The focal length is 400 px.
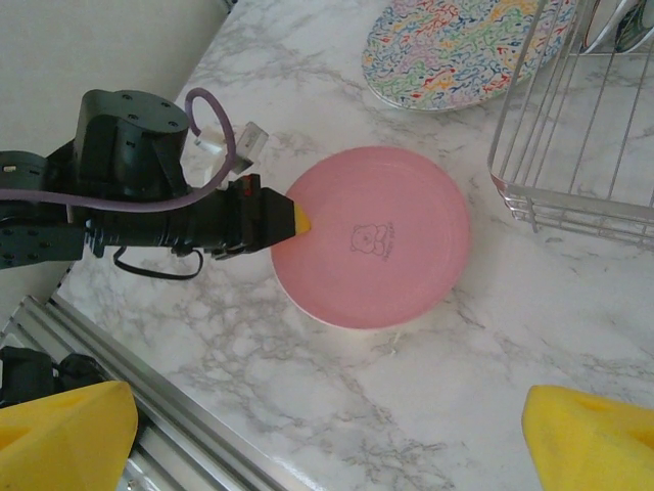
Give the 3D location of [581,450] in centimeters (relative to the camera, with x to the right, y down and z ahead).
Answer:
(4.7, 3.7, 7.4)

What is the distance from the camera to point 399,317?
367 millimetres

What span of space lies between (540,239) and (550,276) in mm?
37

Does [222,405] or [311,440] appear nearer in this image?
[311,440]

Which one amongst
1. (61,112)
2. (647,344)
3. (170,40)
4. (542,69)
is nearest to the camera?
(647,344)

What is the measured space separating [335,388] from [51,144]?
64.1cm

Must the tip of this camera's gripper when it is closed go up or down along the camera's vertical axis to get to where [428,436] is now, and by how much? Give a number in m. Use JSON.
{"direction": "down", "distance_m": 0.131}

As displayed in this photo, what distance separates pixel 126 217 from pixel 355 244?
0.216 meters

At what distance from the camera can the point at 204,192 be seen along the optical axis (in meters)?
0.327

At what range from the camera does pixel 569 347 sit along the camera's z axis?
33.7 cm

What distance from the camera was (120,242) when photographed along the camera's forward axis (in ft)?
1.051

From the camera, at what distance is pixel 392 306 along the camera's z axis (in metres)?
0.378

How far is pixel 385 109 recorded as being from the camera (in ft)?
1.731

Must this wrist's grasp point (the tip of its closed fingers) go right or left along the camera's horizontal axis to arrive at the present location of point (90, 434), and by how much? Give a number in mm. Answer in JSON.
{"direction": "left", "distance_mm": 47}

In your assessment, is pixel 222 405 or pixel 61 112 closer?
pixel 222 405

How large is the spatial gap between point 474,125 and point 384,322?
0.842ft

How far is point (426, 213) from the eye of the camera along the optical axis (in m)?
0.405

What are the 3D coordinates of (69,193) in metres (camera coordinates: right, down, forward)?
(-0.188, -0.040, 0.293)

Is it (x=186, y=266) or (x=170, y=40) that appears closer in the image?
(x=186, y=266)

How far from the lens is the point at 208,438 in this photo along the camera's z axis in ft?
1.479

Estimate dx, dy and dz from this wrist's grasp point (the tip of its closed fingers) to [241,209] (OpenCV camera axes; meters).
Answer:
(-0.076, -0.071, 0.263)

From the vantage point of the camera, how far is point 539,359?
13.52 inches

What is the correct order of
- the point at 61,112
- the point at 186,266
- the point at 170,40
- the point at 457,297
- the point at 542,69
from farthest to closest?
the point at 170,40 → the point at 61,112 → the point at 186,266 → the point at 542,69 → the point at 457,297

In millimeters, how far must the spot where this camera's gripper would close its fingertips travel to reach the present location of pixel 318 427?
341

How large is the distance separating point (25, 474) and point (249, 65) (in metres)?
0.736

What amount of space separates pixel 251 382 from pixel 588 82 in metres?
0.488

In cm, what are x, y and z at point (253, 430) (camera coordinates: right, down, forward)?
(-7.8, 19.5, 43.1)
